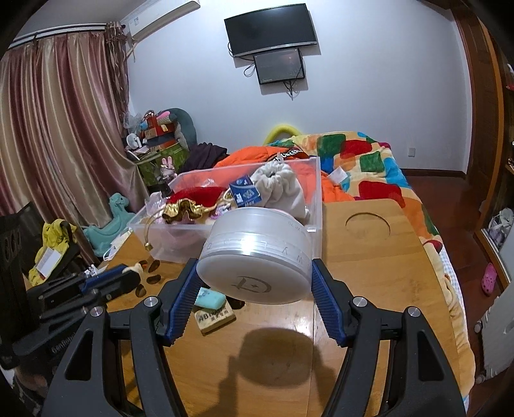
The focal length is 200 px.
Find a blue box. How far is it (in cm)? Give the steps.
Position in the image: (246, 192)
Edge pixels: (233, 198), (255, 187)
Apparent size = √((255 − 233)² + (198 − 187)²) = 25 px
Real size ≈ 2.7 cm
Depth = focal length × real size ÷ apparent size = 200 × 2.7 ÷ 25 = 21.6 cm
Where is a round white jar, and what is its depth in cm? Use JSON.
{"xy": [257, 257], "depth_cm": 8.3}
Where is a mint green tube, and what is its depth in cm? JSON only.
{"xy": [210, 298], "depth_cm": 18.5}
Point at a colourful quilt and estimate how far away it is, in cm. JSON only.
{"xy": [360, 160], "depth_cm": 67.1}
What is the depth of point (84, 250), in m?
1.226
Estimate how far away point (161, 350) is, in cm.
5.1
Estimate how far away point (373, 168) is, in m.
0.615
